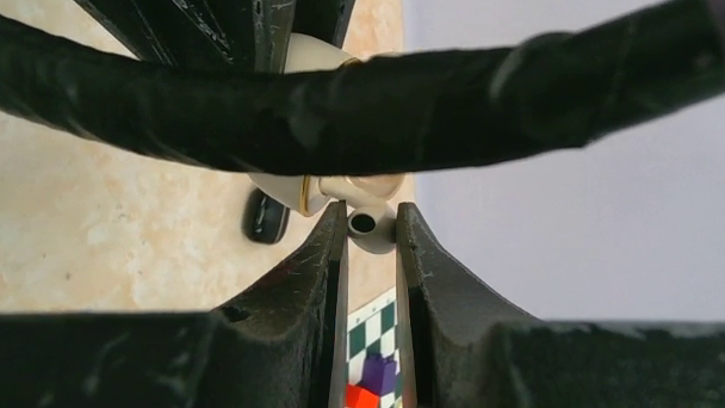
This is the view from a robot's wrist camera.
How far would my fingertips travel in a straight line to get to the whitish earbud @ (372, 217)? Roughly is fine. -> roughly 0.01 metres
